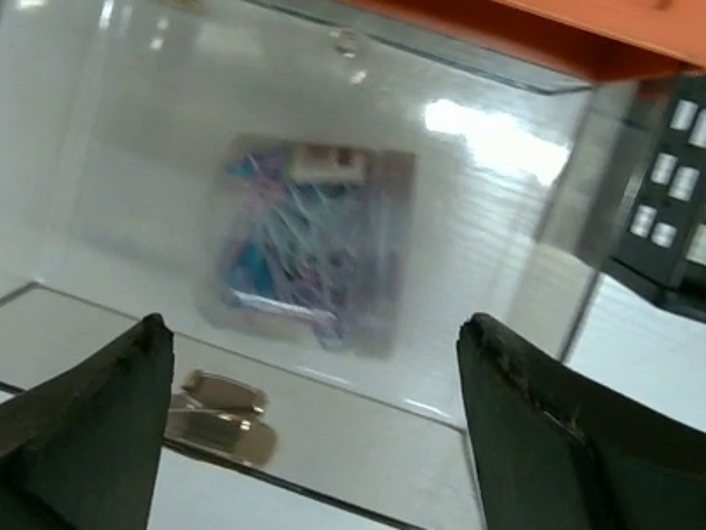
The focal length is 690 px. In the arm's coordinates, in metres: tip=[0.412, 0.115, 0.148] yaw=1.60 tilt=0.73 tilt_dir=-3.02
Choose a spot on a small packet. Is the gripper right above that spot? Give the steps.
Small packet: at (311, 251)
Going straight down, the gripper lands at: (346, 231)
Offset right in the image ≈ -0.016 m
Offset up in the image ≈ -0.010 m
Image right, in the arm's axes = (cos(yaw), sin(yaw)) = (cos(1.60), sin(1.60)) = (-0.029, 1.000)
Image up, in the arm's axes = (-sin(yaw), cos(yaw)) = (-1.000, -0.029)
Move = offset right × image right + offset up × image up = -0.016 × (-0.029, 1.000) + (-0.010) × (-1.000, -0.029) = (0.010, -0.016) m
Target = tip + move = (0.412, 0.115) + (0.010, -0.016) = (0.422, 0.099) m
Distance to move = √(0.010² + (-0.016)²) = 0.019 m
Lined up (within 0.02 m)? 0.019 < 0.02, so yes
